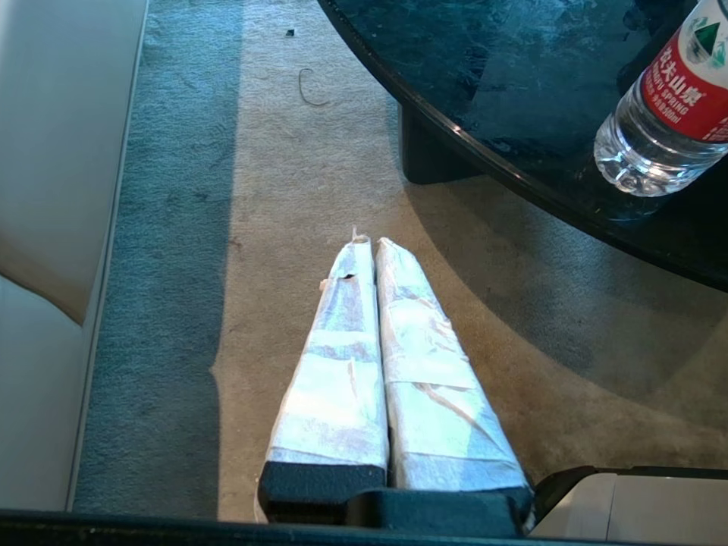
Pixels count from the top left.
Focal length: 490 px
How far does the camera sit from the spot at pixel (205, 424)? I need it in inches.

26.7in

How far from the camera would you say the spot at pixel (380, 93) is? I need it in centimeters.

92.7cm

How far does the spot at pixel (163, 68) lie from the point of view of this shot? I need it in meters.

0.929m

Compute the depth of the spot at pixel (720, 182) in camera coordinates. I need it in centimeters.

34.7cm

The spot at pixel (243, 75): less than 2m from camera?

yes

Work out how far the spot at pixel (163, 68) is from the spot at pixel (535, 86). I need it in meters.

0.805m

